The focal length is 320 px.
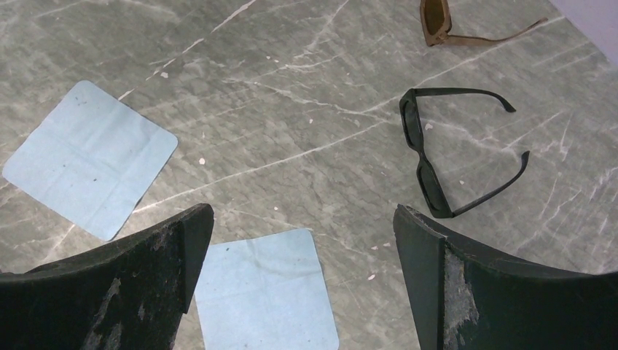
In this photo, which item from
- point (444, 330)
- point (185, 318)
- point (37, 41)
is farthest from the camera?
point (37, 41)

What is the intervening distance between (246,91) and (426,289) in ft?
1.047

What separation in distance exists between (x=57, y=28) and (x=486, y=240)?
1.827ft

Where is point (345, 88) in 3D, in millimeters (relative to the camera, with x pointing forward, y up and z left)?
(380, 102, -37)

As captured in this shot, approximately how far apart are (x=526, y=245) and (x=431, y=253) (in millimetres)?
343

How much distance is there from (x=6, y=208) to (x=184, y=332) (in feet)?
0.755

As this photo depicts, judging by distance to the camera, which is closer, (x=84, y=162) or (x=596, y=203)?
(x=84, y=162)

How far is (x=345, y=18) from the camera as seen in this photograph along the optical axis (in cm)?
39.5

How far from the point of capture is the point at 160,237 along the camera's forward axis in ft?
0.334

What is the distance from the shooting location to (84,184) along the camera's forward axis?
0.339 metres

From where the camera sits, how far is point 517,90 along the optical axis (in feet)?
1.303

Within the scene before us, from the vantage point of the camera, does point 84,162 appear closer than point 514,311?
No

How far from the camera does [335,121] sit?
1.222 feet

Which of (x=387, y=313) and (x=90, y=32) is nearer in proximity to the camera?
(x=387, y=313)

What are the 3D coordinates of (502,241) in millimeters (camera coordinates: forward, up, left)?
(365, -79, -218)

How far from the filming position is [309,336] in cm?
33.2

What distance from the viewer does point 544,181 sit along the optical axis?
0.381 metres

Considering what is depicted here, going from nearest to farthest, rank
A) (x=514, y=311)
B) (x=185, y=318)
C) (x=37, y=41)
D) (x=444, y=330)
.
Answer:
(x=514, y=311) → (x=444, y=330) → (x=185, y=318) → (x=37, y=41)

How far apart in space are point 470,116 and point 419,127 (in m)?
0.100

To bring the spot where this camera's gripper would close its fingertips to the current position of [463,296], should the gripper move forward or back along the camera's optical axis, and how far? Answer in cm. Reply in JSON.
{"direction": "back", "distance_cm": 6.9}

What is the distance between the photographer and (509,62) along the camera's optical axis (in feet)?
1.320

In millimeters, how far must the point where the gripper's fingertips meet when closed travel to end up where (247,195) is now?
214

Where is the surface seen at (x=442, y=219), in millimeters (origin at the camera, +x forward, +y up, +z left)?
(363, -53, -147)

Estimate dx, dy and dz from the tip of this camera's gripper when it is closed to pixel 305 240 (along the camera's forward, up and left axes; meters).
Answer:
(0.198, -0.055, 0.004)

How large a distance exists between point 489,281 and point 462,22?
432mm

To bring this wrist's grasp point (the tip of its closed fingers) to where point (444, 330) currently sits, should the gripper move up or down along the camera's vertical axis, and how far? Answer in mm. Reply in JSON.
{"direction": "down", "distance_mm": 28}

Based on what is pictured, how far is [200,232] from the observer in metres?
0.136
